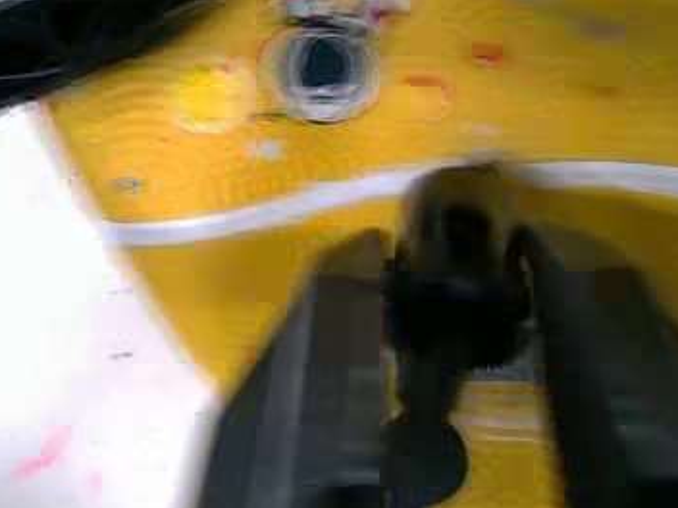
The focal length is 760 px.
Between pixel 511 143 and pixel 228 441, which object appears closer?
pixel 228 441

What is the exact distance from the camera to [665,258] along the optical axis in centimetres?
10.3

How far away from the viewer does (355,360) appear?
7.3 centimetres

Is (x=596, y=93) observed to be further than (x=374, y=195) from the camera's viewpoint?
No

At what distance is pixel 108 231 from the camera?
138 mm

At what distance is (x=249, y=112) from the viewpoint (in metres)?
0.121

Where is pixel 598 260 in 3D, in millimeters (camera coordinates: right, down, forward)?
(31, 1, 88)

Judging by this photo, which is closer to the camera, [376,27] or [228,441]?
[228,441]

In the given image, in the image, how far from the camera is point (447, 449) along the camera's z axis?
3.85 inches

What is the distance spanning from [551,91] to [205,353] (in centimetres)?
8.0

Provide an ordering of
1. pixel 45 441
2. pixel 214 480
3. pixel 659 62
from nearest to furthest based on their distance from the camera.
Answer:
pixel 214 480 < pixel 659 62 < pixel 45 441

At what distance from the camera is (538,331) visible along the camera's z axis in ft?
0.300

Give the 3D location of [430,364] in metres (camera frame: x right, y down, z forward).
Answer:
(0.012, 0.014, 0.095)

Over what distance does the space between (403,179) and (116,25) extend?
49 millimetres

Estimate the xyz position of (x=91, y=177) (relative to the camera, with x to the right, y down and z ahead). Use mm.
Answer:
(-43, -14, 133)

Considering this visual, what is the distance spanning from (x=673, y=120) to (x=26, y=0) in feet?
0.280

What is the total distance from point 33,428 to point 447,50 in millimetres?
199

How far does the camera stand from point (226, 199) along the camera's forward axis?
5.12 inches

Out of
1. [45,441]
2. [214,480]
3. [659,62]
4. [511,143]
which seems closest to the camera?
[214,480]

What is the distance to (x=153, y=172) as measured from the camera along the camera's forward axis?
0.425 ft

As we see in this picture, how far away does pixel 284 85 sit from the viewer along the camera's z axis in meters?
0.116

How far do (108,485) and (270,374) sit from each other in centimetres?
17.4

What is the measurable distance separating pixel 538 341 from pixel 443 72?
0.138 feet
